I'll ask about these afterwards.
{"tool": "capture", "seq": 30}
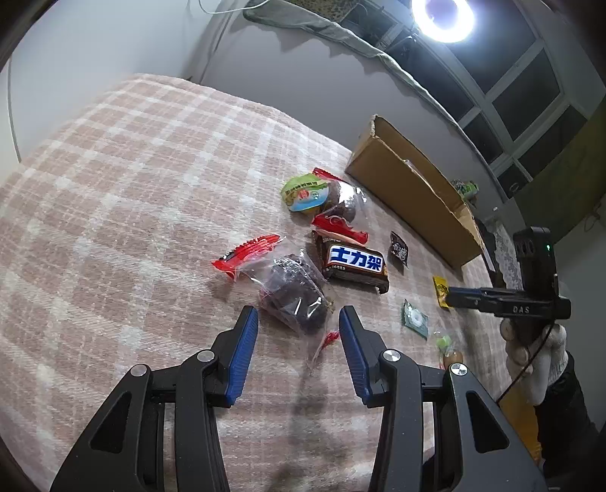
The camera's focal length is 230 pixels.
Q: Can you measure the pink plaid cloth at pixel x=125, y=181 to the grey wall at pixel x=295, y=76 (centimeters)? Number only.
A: 64.3
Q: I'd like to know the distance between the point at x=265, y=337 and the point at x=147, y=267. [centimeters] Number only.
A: 8.0
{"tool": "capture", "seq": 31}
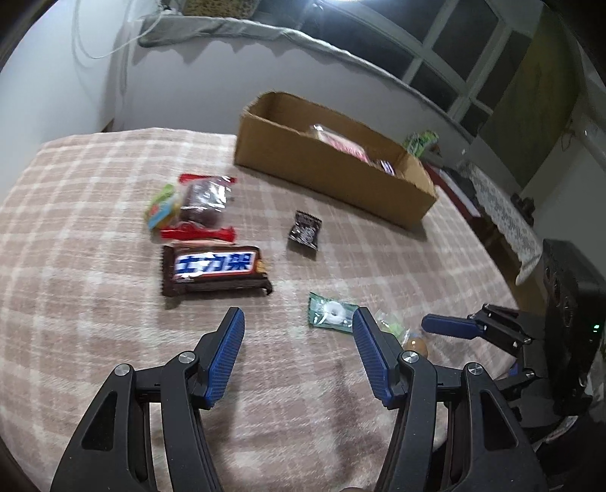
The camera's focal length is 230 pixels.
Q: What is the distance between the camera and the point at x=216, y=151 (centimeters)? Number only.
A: 25.8
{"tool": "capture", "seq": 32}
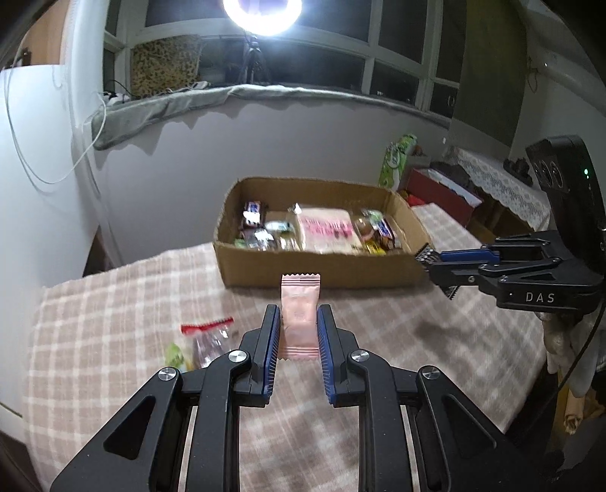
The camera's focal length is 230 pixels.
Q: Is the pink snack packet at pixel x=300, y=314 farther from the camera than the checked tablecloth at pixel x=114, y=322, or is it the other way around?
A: checked tablecloth
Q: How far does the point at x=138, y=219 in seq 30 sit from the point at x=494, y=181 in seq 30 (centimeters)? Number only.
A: 135.8
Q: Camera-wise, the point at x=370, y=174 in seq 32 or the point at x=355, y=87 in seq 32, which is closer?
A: point at x=370, y=174 in seq 32
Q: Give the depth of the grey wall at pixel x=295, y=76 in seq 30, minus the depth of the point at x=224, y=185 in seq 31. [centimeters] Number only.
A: 36.7
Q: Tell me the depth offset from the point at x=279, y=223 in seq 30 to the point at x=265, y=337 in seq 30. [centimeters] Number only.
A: -5.5
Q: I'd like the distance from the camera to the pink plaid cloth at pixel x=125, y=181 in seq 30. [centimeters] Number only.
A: 12.8
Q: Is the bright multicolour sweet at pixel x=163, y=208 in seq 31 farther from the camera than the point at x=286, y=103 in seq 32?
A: no
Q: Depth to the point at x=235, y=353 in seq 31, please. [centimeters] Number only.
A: 10.0
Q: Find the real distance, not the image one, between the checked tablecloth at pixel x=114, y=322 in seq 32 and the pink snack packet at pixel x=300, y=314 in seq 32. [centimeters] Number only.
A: 23.6
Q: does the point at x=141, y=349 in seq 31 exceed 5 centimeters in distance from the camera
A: yes
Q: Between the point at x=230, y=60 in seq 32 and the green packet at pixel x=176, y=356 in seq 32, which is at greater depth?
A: point at x=230, y=60 in seq 32
